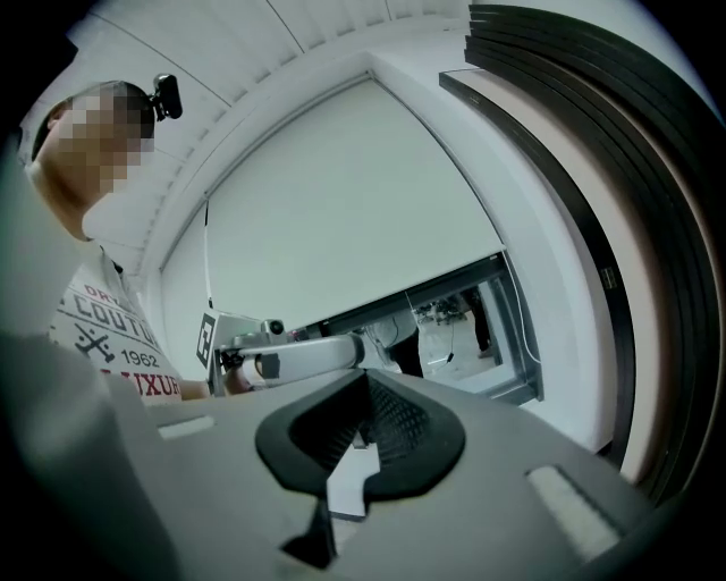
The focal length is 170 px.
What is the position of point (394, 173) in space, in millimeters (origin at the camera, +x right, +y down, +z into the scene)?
(119, -486, 645)

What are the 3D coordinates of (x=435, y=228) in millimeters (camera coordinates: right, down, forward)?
(261, -223, 606)

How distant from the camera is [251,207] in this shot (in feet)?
2.678

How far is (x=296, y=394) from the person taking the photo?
0.225 ft

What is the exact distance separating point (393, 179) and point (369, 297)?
50.3 centimetres

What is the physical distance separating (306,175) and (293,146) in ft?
0.898

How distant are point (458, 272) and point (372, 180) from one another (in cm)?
52.2

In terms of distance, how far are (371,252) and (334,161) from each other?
0.503 meters

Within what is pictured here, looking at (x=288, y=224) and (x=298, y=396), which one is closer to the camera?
(x=298, y=396)

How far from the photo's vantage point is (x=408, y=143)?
24.71 inches

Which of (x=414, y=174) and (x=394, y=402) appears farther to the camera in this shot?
(x=414, y=174)

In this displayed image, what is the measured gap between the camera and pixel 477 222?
1.829ft

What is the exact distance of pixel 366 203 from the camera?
674mm

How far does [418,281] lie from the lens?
62.1 centimetres

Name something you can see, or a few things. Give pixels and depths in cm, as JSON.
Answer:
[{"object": "blind", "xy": [339, 215], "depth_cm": 70.0}]

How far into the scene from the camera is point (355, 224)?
0.683 meters

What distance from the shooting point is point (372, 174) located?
0.670 meters

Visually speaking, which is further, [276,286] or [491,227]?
[276,286]
